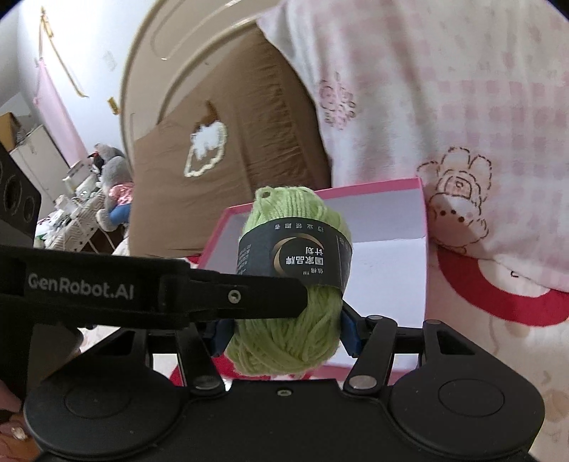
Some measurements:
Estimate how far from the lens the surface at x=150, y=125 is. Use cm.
67.8 centimetres

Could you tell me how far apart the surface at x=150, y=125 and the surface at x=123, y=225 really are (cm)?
64.3 centimetres

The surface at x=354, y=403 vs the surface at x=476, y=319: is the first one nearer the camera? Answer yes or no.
Yes

